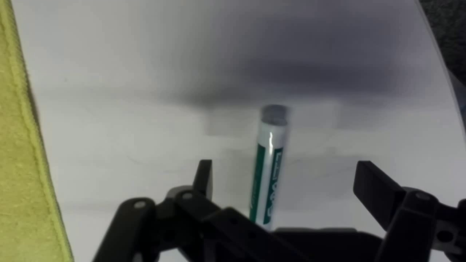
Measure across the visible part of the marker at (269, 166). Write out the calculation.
Actual size: about 1.7 cm
Opposite edges: (255, 165), (280, 168)
Size in pixels = sqrt((280 - 255)^2 + (168 - 165)^2) = 25 px
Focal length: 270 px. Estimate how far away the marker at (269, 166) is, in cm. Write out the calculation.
Distance = focal length * actual size / size in pixels = 270 * 1.7 / 25 = 18.4 cm
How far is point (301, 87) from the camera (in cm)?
18.5
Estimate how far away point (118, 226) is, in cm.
9.5
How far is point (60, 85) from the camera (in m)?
0.17
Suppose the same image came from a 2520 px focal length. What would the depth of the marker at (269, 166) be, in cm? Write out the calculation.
Distance = focal length * actual size / size in pixels = 2520 * 1.7 / 25 = 171.4 cm
